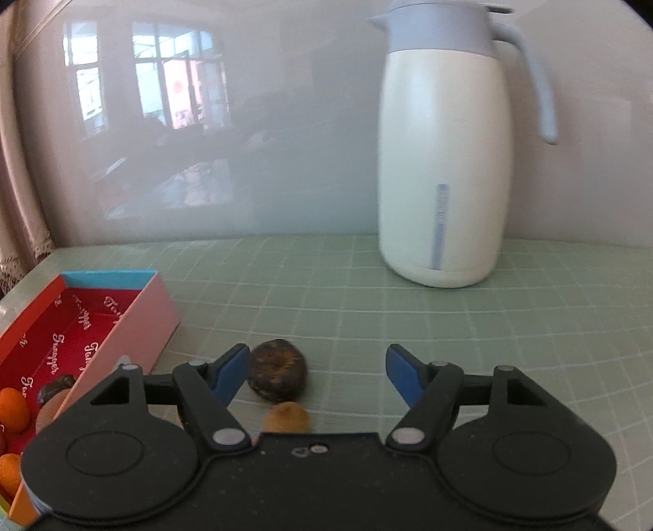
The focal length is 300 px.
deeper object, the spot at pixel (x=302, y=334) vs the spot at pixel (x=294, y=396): spot at pixel (x=302, y=334)
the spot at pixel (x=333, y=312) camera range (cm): 26.4
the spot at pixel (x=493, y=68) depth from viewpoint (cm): 17.0
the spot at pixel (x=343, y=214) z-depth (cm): 39.2
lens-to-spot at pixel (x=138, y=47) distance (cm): 29.4
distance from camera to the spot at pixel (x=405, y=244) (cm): 26.6
